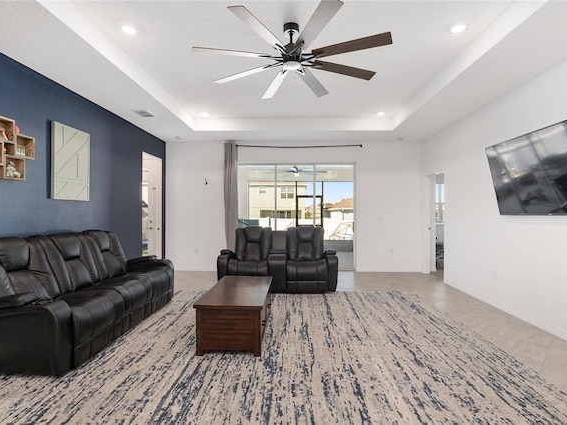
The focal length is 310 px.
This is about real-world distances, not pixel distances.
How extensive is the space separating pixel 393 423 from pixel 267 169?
18.7 ft

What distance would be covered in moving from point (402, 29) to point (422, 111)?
1.93 meters

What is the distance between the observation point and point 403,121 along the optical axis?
17.1 feet

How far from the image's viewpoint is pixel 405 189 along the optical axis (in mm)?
6690

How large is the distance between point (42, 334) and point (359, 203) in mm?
5689

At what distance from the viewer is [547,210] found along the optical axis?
328 centimetres

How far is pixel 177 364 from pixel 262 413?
0.99m

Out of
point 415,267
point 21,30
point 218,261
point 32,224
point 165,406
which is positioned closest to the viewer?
point 165,406

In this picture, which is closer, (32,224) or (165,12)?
(165,12)

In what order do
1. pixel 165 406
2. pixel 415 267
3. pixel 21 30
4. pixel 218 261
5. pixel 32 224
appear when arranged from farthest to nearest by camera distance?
pixel 415 267 → pixel 218 261 → pixel 32 224 → pixel 21 30 → pixel 165 406

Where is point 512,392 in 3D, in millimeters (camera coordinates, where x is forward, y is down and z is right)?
(2155, 1268, 1614)

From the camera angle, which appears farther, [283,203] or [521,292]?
[283,203]

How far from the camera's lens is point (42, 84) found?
351 centimetres

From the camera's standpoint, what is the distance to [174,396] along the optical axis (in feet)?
7.05

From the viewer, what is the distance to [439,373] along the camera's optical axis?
2421 mm

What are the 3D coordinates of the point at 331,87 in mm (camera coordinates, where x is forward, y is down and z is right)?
(4421, -1787, 695)

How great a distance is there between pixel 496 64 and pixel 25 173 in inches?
197

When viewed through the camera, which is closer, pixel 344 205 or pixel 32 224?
pixel 32 224

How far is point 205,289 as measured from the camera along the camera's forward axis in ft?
17.0

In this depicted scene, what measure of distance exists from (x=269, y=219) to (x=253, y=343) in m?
4.40

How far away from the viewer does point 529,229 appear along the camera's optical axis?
3.60 meters

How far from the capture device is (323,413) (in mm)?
1950

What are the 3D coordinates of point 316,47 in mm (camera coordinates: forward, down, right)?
(3353, -1785, 365)
